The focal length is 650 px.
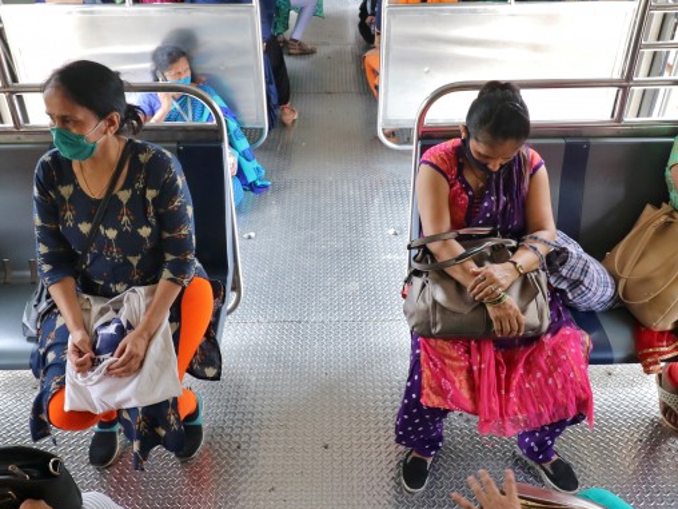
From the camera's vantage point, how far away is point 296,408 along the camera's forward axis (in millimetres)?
2970

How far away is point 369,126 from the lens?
547cm

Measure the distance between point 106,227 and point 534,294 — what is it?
1571 millimetres

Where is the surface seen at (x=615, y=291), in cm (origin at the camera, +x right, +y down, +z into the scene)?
(115, 15, 277)

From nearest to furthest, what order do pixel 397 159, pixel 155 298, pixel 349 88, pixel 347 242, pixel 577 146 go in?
pixel 155 298 → pixel 577 146 → pixel 347 242 → pixel 397 159 → pixel 349 88

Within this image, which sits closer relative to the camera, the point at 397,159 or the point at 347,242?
the point at 347,242

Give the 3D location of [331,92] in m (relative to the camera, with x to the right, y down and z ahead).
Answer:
(-0.08, -1.53, 6.10)

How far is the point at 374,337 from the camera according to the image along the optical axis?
11.0 ft

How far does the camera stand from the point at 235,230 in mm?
2892

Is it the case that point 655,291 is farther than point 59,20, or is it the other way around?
point 59,20

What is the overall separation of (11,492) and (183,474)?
1215mm

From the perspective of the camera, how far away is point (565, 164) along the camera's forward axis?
287 cm

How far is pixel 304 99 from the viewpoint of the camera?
236 inches

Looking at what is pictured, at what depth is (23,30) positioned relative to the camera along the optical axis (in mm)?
4527

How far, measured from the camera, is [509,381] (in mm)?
2417

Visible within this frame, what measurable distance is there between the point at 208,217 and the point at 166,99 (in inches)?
62.8

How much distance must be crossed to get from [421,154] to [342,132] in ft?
8.50

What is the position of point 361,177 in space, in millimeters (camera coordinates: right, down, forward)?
(153, -573, 4760)

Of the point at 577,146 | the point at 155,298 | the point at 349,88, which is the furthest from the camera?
the point at 349,88

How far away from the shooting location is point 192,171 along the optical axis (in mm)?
2712

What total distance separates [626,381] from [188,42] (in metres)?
3.47

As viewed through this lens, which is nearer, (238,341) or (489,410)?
(489,410)

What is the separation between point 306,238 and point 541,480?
2.01 metres
